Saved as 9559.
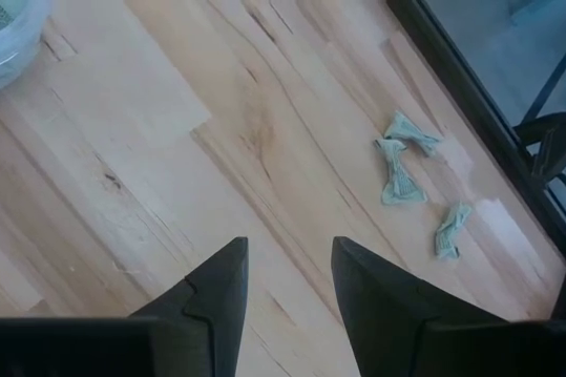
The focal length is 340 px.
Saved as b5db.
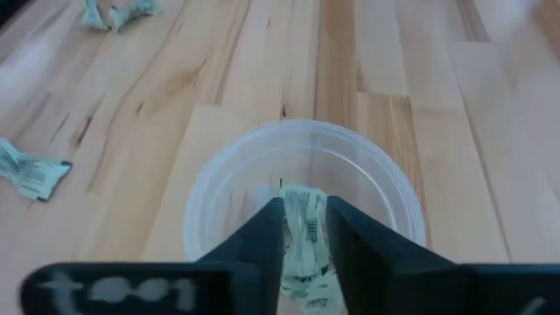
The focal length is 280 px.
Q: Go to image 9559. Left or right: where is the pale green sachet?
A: right
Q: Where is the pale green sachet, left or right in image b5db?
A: left
